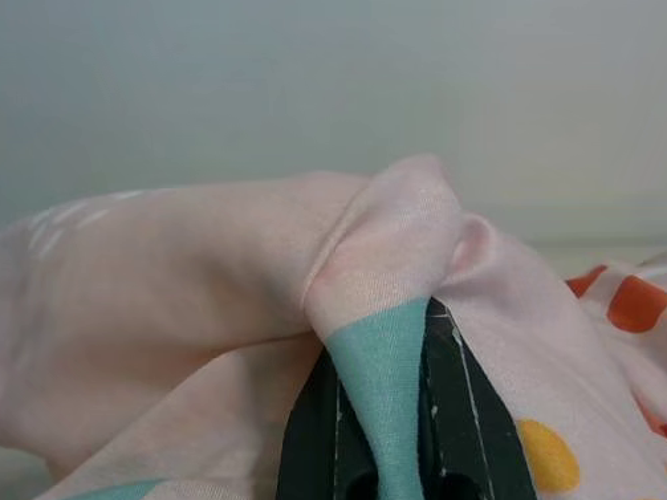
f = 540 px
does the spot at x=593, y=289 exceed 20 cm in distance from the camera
Yes.
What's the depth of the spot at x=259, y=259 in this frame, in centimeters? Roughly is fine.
Around 10 cm.
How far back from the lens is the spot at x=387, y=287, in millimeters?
Around 84 mm.
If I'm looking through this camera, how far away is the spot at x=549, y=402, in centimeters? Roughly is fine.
Around 9 cm.
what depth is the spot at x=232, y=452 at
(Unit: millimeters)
Around 98 mm.
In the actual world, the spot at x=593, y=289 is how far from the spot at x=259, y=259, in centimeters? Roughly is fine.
Around 25 cm.
